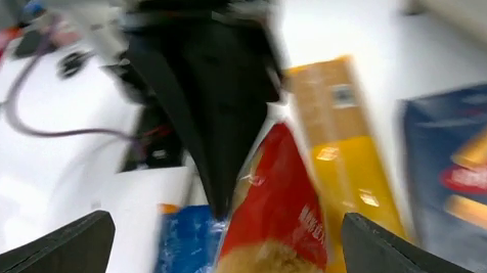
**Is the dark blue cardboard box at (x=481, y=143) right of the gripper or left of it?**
Right

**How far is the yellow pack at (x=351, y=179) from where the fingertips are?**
Approximately 30.8 cm

